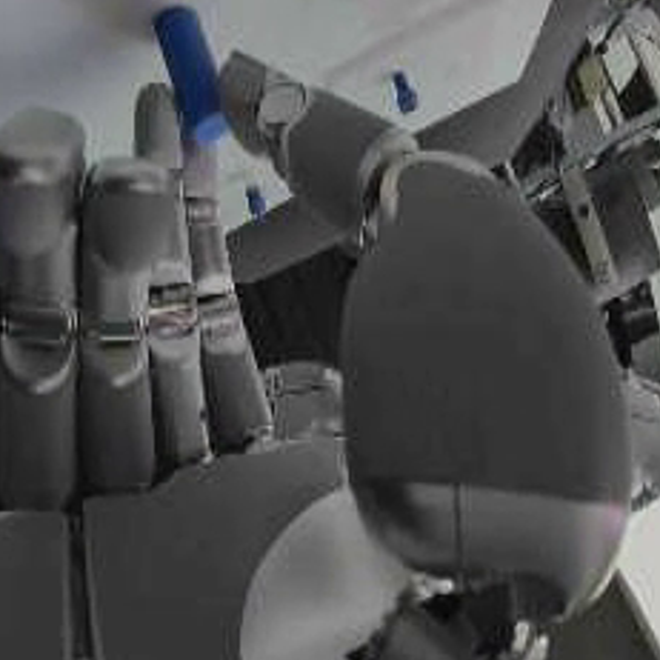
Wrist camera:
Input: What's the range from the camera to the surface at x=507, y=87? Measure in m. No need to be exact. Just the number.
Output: 0.33
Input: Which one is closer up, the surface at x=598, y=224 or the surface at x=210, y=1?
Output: surface at x=210, y=1
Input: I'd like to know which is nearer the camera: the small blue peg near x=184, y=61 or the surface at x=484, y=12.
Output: small blue peg near x=184, y=61
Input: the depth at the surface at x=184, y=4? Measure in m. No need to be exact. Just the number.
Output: 0.11
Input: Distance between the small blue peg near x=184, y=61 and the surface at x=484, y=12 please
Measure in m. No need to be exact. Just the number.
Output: 0.18
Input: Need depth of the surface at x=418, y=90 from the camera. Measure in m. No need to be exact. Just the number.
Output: 0.25
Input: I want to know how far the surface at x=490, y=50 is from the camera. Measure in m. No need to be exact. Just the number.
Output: 0.24
